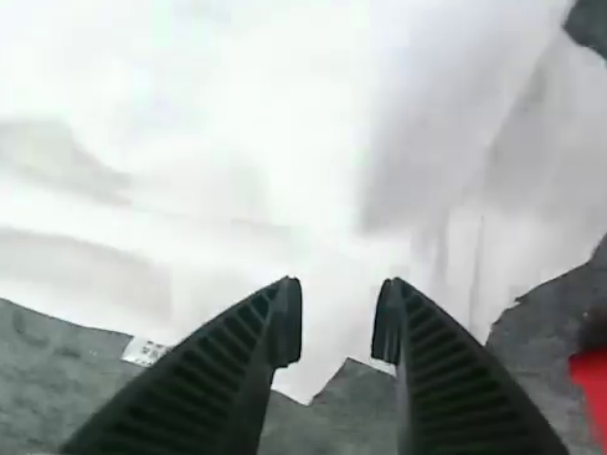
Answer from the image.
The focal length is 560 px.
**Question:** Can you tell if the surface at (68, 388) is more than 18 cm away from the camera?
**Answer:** Yes

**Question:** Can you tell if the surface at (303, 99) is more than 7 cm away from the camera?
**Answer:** Yes

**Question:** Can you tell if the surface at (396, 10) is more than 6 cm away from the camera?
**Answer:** Yes

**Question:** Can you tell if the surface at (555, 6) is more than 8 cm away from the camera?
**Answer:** Yes

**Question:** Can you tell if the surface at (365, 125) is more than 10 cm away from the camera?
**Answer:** Yes

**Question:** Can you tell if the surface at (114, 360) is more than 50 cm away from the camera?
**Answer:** No

